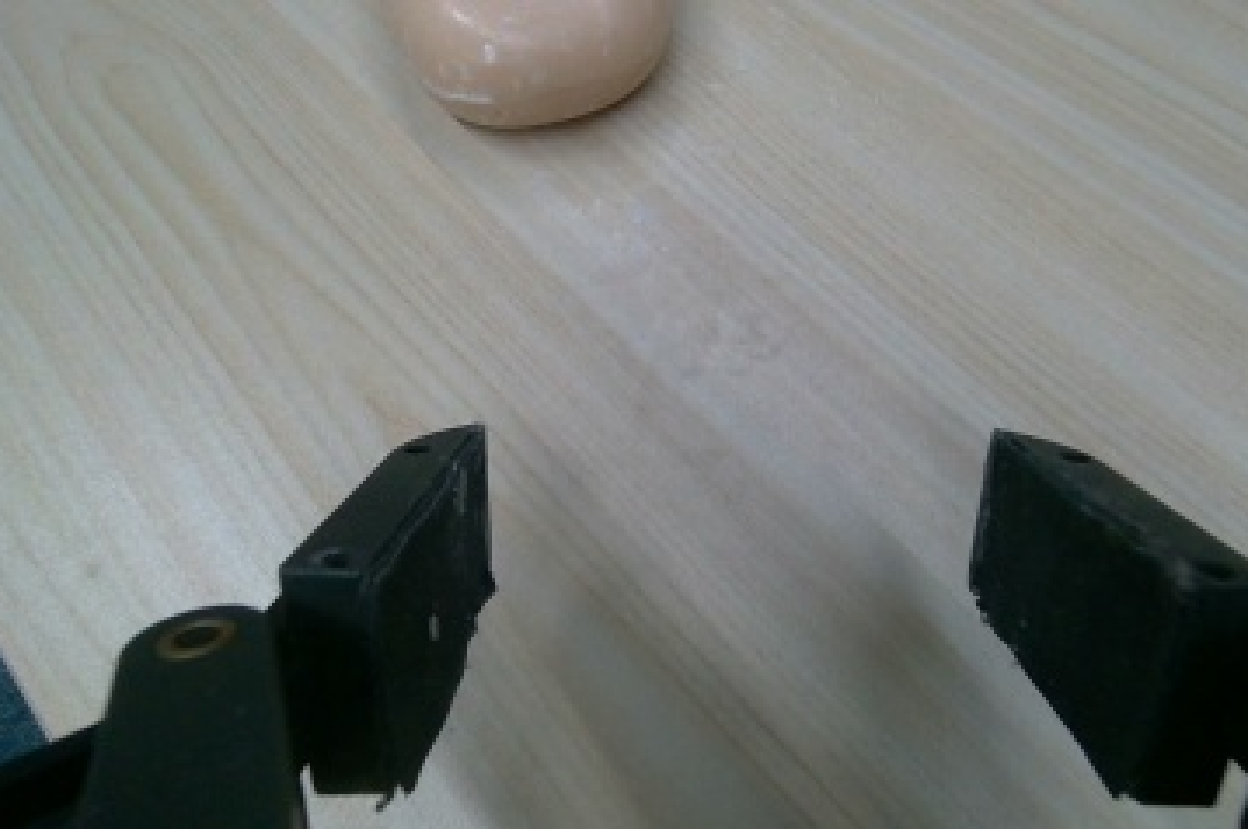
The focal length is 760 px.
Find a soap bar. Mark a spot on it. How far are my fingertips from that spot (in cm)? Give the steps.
Where the fingertips would meet: pixel (717, 461), depth ≈ 11.2 cm
Soap bar: pixel (531, 57), depth ≈ 13.3 cm
Ahead = object depth - fingertip depth = 13.3 - 11.2 = 2.1 cm
Right of the fingertips ≈ -3.1 cm
Down from the fingertips ≈ -7.0 cm
Distance = sqrt(ahead^2 + right^2 + down^2) = sqrt(2.1^2 + (-3.1)^2 + (-7.0)^2) = 7.9 cm
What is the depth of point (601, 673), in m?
0.12
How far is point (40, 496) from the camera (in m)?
0.13
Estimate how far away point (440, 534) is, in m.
0.08
